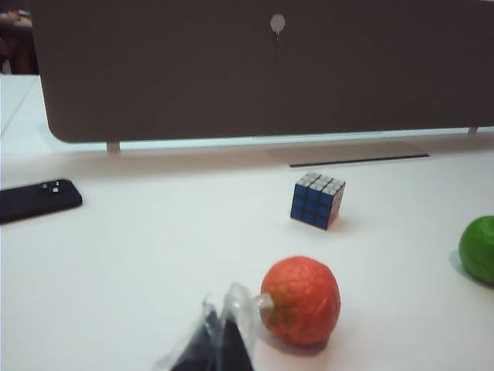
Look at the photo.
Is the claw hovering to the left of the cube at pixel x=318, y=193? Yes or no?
Yes.
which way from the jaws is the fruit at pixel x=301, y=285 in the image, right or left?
Right.
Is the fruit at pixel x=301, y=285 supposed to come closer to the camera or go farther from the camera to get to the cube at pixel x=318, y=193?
Farther.
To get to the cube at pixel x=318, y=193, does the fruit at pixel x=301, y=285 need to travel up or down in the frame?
Up.
